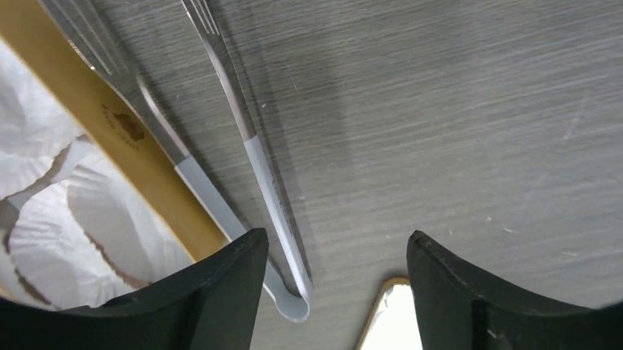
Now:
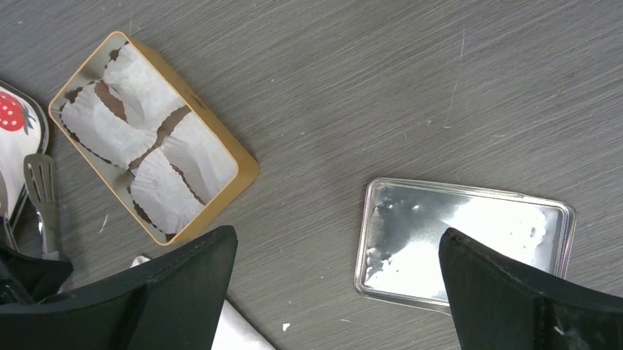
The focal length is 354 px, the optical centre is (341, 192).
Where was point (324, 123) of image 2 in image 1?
[338, 190]
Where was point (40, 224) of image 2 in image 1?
out of view
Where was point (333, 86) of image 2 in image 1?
[363, 139]
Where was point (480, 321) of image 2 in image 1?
on the gripper
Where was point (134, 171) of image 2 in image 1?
[15, 211]
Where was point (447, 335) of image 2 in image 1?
out of view
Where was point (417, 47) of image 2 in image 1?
[507, 109]
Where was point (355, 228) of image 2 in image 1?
[355, 326]
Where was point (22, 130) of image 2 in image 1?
out of view
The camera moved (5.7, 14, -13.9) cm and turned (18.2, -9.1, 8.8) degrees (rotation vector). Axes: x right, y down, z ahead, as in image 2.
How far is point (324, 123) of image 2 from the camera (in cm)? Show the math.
In image 1: (338, 190)
Lens distortion: small
Corrected for the turn = (338, 190) rotated by (-18.2, 9.1, -8.8) degrees = (405, 303)
Parallax in y = 303 - 123 = 180 px
Pixels from centre = 303 - 192 = 111 px
Depth = (focal length · move down - pixels from centre · move ahead) / parallax = (354 · 14 - 111 · (-13.9)) / 180 = (4956 - (-1542.9)) / 180 = 6498.9 / 180 = 36.1 cm
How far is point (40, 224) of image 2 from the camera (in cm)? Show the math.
In image 1: out of view, so can't triangulate
Depth by eye ≈ 41.7 cm
